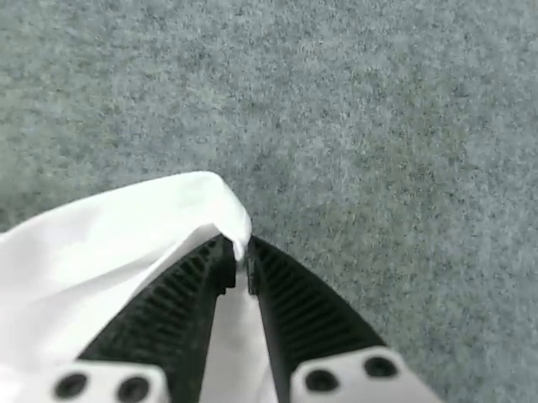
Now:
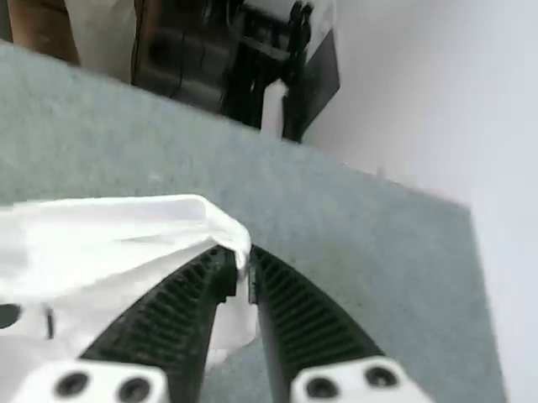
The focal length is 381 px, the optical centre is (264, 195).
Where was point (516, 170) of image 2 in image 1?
out of view
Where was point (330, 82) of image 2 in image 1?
out of view
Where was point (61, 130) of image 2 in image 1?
out of view
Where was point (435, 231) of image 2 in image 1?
out of view
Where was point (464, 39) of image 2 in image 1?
out of view
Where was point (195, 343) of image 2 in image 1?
on the gripper
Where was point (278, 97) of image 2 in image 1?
out of view
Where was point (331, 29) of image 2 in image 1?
out of view
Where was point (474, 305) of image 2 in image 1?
out of view
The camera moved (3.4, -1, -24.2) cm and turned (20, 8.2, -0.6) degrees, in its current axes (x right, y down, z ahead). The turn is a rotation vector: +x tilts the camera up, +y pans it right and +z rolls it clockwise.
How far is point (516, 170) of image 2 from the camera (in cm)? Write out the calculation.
Same point in image 1: out of view, so can't triangulate
Depth by eye ≈ 49.6 cm
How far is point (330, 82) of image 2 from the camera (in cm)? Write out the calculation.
Same point in image 1: out of view, so can't triangulate
Depth by eye ≈ 105.4 cm
